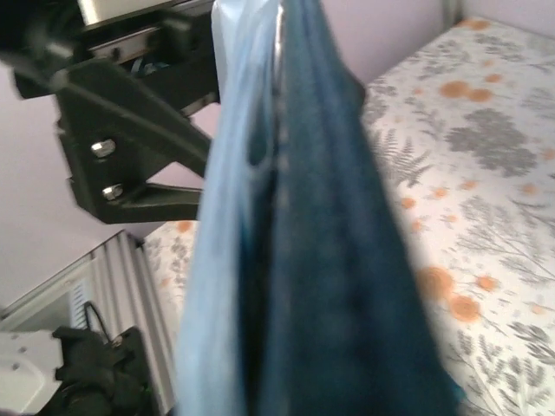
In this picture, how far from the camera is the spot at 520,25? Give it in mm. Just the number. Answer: 609
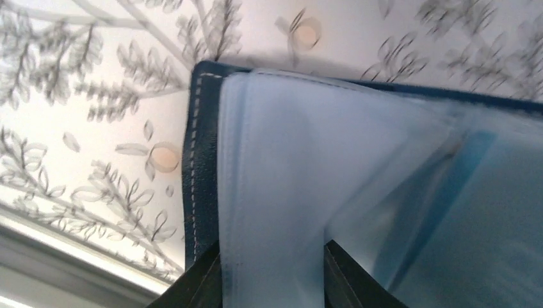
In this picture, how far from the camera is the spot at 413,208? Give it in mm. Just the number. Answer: 91
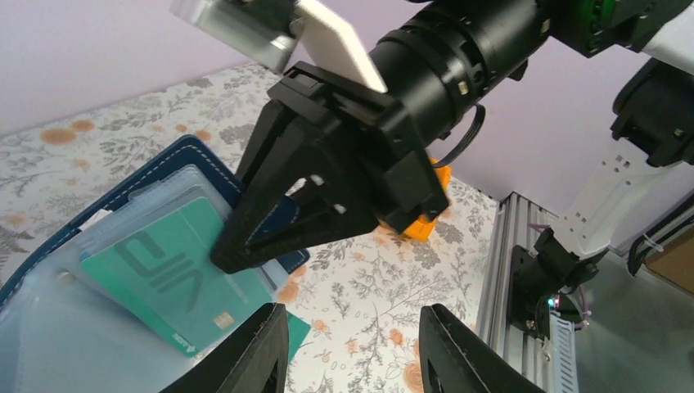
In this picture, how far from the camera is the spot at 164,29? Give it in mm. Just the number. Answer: 622
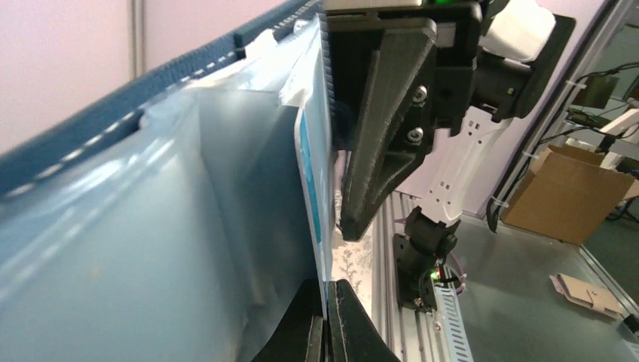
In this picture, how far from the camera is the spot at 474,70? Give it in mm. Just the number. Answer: 151
